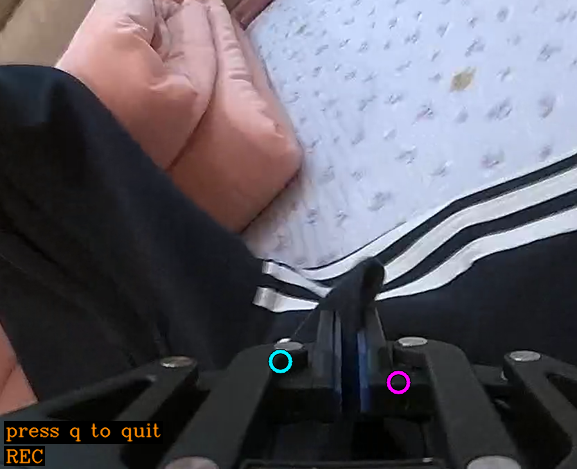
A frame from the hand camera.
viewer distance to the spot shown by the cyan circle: 9.6 centimetres.
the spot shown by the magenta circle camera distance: 9.2 centimetres.
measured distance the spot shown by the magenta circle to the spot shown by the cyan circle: 2.2 centimetres.
